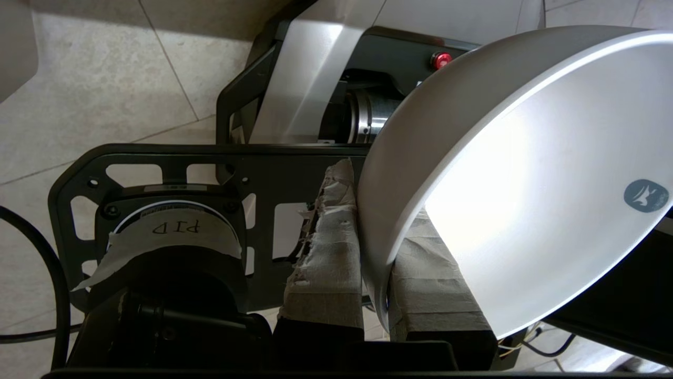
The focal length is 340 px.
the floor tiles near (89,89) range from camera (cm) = 57.6
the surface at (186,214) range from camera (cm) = 22.0
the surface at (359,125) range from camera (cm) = 55.0
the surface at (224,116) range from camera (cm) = 46.0
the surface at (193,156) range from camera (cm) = 24.4
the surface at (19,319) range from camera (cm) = 78.3
